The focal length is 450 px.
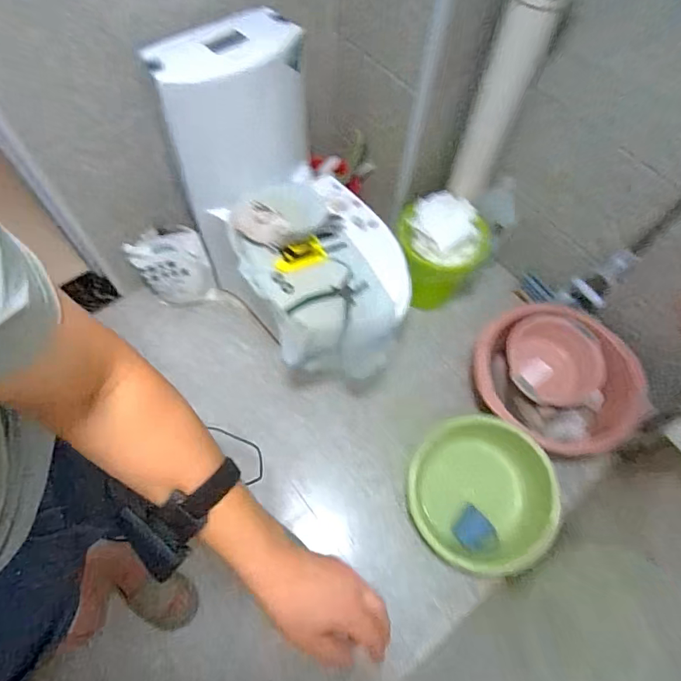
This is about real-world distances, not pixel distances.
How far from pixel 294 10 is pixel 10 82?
0.700 m

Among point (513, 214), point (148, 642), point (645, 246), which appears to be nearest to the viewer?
point (148, 642)

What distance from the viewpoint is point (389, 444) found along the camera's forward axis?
3.999ft

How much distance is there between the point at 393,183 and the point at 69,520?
129.8cm

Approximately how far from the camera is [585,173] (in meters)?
1.185

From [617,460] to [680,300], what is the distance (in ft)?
1.460

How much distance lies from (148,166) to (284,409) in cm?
72.7

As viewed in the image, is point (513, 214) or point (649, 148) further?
point (513, 214)

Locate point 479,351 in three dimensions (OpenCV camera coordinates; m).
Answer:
(0.420, 0.035, 1.368)

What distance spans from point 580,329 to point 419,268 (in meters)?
0.510

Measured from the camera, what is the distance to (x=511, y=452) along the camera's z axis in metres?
1.126

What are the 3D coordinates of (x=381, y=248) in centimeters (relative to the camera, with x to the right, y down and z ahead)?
(9.7, -22.1, 108.2)

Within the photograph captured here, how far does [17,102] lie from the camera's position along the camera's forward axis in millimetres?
922

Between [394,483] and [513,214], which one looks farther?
[513,214]

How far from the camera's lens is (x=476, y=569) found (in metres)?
1.035

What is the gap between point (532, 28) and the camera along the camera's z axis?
3.249ft

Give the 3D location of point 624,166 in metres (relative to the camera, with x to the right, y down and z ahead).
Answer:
(0.705, -0.431, 1.120)

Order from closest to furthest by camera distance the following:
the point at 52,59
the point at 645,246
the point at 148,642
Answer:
the point at 52,59 → the point at 148,642 → the point at 645,246

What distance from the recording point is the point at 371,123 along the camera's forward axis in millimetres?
1328

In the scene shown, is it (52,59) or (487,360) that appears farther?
(487,360)

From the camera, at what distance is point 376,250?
1.081m

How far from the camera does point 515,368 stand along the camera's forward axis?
1305 mm

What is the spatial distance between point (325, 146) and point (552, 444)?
3.573ft
